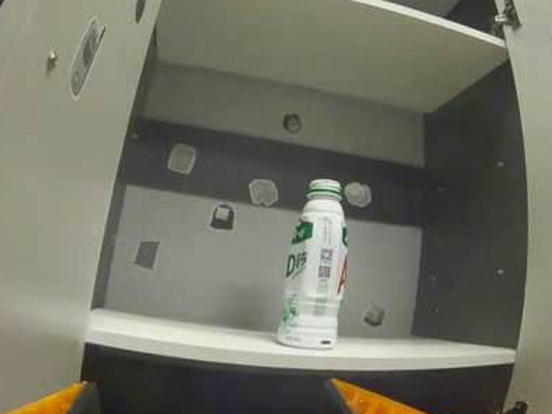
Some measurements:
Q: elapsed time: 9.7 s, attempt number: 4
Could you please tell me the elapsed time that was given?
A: 9.7 s
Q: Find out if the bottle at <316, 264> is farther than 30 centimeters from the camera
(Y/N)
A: Y
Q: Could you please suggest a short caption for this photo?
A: Lone bottle in an open cabinet
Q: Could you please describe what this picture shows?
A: A white bottle with green markings stands on a white shelf inside an open cabinet with a grey back panel, and orange-tipped gripper fingers are visible at the bottom edge.
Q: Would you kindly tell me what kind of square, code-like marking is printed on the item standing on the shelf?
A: QR codes
